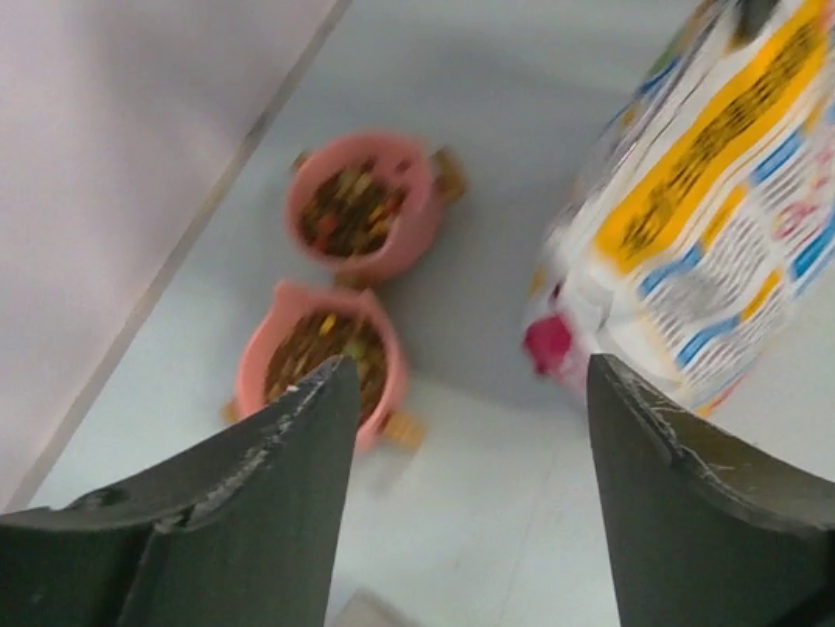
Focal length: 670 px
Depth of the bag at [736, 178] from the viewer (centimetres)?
It's 29.7 cm away.
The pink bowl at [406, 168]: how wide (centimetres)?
I'd say 13.5 cm.
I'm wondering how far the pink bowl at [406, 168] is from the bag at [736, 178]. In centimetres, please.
Best guess: 33.4 cm.
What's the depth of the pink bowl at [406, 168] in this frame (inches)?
The depth is 22.7 in.
